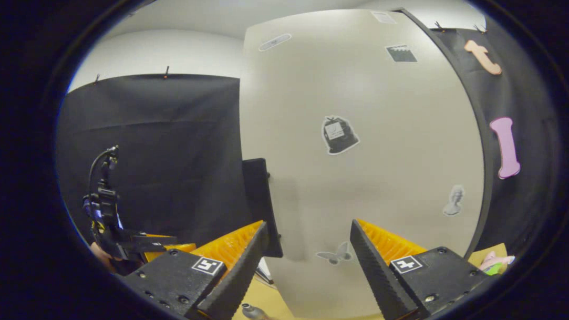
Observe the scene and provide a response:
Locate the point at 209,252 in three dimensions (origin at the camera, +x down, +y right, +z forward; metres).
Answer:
(0.070, -0.053, 0.090)

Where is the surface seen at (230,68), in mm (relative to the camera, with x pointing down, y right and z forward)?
(-921, -517, 1255)

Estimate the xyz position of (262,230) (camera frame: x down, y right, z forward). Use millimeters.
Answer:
(70, -21, 134)

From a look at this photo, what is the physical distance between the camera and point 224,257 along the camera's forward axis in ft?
0.28

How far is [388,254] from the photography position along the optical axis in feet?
0.25

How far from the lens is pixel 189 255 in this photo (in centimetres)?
7.4

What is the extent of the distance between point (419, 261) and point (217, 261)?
0.367ft

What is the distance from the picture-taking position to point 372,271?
7.2 cm

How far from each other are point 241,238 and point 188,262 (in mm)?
54

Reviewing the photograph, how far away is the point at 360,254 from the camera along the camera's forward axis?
100 mm

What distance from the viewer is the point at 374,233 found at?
0.341 feet

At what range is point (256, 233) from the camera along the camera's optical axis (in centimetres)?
12.7

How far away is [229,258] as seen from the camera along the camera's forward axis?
87mm

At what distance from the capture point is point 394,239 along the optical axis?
8.8 cm
